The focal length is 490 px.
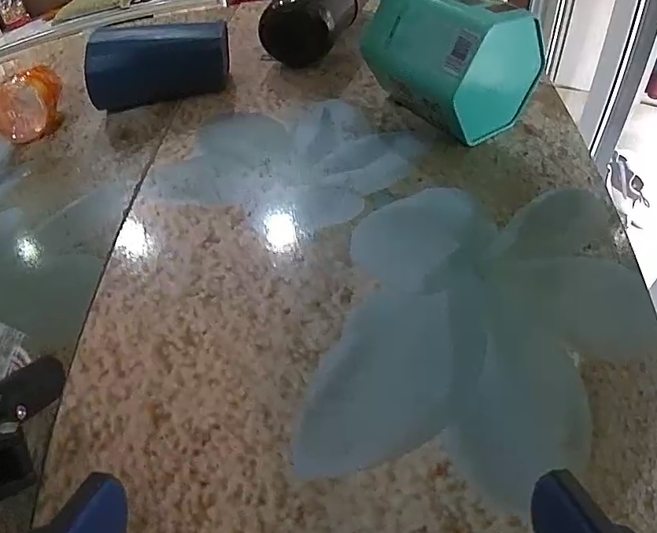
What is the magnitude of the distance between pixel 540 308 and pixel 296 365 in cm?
13.0

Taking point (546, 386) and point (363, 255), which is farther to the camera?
point (363, 255)

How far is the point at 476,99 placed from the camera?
291 millimetres

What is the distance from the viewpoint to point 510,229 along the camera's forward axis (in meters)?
0.274

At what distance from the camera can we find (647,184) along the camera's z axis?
1.409 m

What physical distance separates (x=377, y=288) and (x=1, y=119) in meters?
0.369

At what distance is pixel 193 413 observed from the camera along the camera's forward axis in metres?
0.209

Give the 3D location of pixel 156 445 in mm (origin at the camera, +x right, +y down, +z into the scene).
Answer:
(-79, 79, 199)

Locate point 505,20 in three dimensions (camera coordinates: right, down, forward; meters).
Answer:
(0.106, -0.156, 0.256)

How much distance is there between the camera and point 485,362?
219 millimetres

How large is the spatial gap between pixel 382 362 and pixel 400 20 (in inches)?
8.80

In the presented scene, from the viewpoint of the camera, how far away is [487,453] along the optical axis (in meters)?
0.191

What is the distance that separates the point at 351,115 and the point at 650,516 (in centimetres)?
32.3

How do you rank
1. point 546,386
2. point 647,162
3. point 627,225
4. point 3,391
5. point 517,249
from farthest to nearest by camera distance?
point 647,162, point 627,225, point 517,249, point 546,386, point 3,391

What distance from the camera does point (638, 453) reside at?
0.183 m

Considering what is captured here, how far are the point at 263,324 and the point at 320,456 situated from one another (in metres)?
0.074

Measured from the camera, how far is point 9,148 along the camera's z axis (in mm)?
380

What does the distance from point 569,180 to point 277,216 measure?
0.200 meters

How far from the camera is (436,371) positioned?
217 millimetres

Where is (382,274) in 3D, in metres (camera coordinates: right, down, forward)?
(0.029, 0.004, 0.255)

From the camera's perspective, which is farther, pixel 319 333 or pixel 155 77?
pixel 155 77

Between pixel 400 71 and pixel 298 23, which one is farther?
pixel 298 23

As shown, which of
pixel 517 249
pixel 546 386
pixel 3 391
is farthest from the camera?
pixel 517 249
